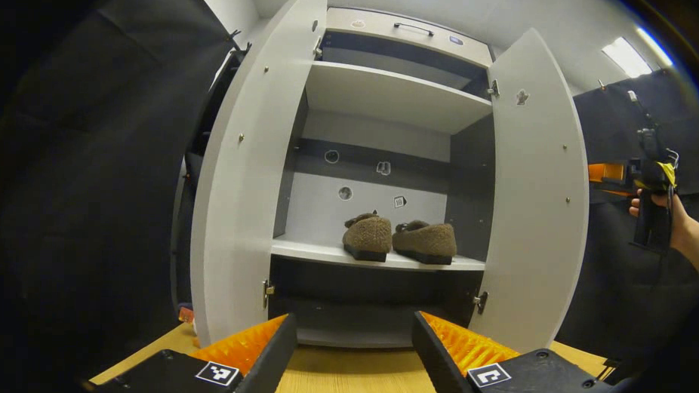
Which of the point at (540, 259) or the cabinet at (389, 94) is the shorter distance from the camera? The point at (540, 259) is closer.
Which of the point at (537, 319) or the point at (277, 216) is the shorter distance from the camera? The point at (537, 319) is closer.
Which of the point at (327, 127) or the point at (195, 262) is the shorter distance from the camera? The point at (195, 262) is closer.
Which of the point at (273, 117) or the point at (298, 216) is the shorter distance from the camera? The point at (273, 117) is closer.
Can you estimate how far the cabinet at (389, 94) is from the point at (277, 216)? Roughly 48.1 cm.
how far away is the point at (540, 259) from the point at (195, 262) Around 51.1 cm, point to point.
